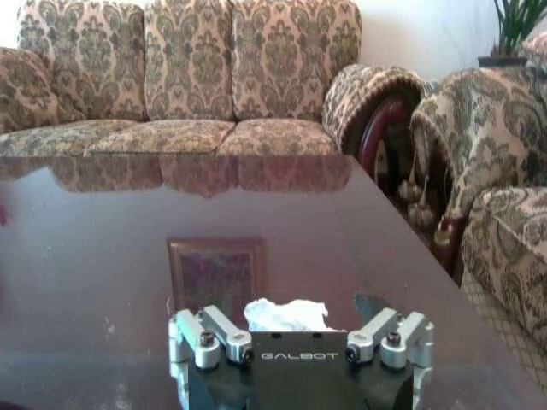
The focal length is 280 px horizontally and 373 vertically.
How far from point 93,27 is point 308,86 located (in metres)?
1.28

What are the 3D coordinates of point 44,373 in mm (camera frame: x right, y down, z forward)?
(-202, 108, 241)

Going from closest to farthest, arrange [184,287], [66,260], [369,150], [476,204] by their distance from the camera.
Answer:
[184,287]
[66,260]
[476,204]
[369,150]

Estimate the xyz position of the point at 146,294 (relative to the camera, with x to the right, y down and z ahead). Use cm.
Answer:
(-15.2, 7.5, 32.7)

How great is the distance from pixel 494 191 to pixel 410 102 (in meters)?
0.43

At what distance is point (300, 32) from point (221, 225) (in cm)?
136.9

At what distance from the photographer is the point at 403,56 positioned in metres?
1.91

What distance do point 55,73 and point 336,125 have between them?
165.3cm

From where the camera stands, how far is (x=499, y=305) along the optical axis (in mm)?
700

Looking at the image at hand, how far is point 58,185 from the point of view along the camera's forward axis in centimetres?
65.4

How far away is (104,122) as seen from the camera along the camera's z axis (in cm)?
155.6

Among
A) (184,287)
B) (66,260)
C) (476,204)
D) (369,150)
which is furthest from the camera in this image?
(369,150)

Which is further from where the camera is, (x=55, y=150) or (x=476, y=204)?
(x=55, y=150)

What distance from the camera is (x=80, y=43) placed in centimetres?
161.9

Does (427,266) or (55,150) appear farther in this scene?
(55,150)

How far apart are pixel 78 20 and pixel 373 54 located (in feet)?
6.07

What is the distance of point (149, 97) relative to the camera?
5.462 ft

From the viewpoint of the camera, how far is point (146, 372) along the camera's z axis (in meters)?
0.24

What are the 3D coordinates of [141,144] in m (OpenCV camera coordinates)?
(-0.559, -0.203, 1.160)

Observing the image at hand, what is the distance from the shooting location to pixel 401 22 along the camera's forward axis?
1.86 meters

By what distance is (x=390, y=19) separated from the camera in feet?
6.07

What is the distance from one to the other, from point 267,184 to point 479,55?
2.05 metres

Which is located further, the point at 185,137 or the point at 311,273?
the point at 185,137
